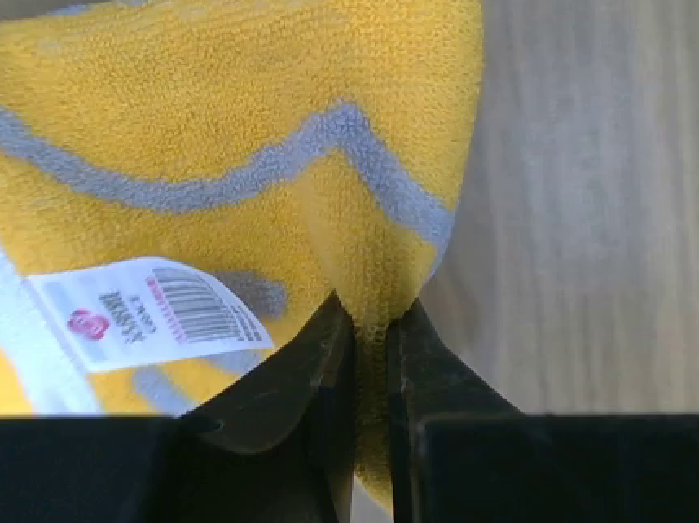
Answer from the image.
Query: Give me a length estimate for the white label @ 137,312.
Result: It's 4.7 centimeters long.
